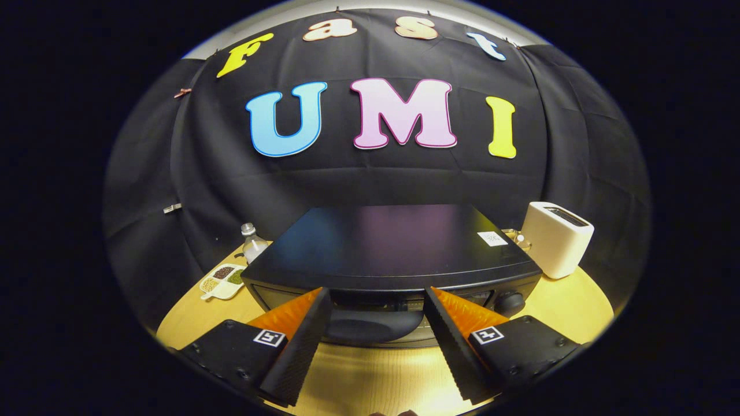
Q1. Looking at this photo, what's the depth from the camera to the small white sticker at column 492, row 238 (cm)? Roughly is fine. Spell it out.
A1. Nineteen centimetres.

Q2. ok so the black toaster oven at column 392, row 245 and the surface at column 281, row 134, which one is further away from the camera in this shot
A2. The surface at column 281, row 134.

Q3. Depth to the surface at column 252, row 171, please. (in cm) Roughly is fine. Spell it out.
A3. Fifty-six centimetres.

